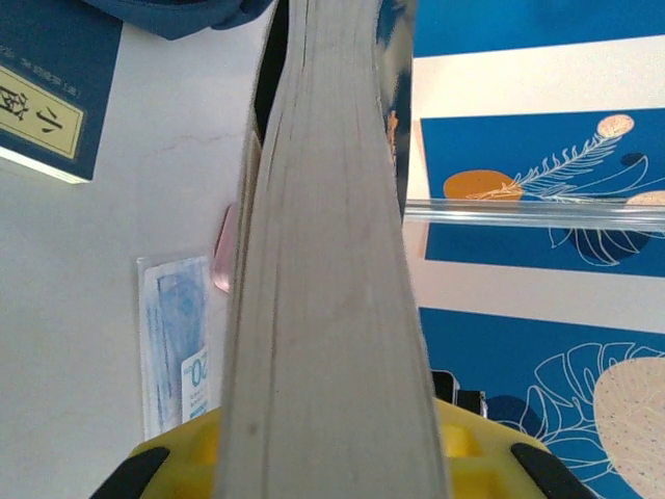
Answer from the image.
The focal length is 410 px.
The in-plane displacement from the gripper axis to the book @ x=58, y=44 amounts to 15.6 cm to the left and 7.7 cm up.
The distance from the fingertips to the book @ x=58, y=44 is 25.2 cm.
